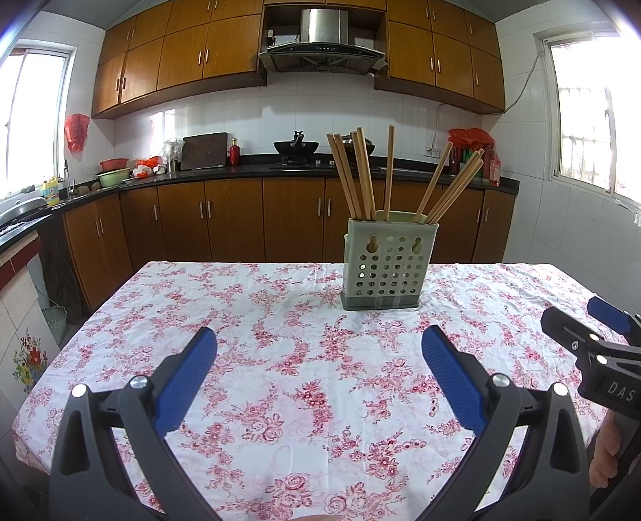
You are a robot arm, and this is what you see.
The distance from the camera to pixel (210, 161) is 1806 mm.
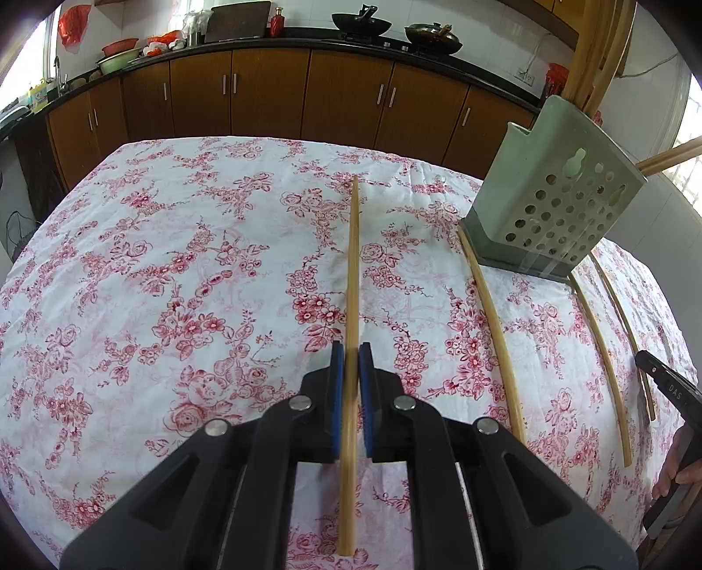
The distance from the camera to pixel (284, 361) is 124 mm.
